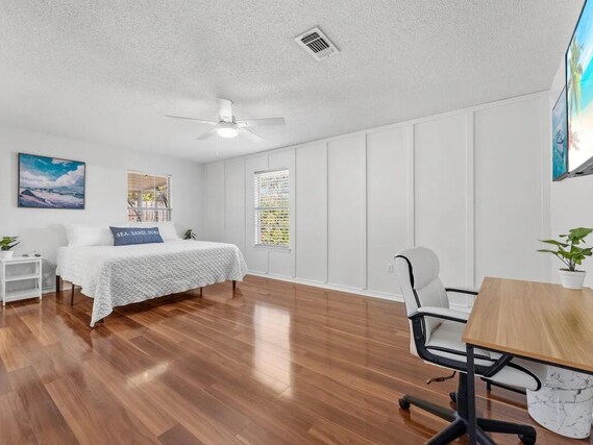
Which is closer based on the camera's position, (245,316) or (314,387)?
(314,387)

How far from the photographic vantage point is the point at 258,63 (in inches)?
92.6

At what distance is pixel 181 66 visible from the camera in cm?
237

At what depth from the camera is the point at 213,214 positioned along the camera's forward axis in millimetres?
6501

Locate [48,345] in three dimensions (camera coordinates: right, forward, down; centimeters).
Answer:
(-226, 247, 112)

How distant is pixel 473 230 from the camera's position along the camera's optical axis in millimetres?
3409

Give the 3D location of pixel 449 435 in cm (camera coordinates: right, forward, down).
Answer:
(77, 141, 107)

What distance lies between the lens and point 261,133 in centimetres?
435

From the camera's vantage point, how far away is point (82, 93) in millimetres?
2858

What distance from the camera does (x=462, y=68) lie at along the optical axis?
2524 mm

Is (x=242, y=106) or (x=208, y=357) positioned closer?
(x=208, y=357)

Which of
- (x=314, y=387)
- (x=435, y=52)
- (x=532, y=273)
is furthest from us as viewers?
(x=532, y=273)

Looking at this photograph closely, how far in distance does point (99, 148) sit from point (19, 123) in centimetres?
114

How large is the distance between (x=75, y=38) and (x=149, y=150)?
353 cm

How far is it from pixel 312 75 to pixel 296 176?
2540 mm

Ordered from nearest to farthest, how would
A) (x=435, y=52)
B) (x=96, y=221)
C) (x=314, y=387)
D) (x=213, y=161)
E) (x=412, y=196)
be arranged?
(x=314, y=387)
(x=435, y=52)
(x=412, y=196)
(x=96, y=221)
(x=213, y=161)

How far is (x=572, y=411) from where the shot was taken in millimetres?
1508

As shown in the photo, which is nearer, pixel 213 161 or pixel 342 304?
pixel 342 304

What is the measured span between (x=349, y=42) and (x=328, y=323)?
267 cm

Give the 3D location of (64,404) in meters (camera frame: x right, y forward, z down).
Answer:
(-1.45, 1.69, 1.13)

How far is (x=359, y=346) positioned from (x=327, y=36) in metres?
2.56

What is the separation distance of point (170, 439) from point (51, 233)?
4.47 m

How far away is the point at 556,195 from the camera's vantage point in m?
2.83
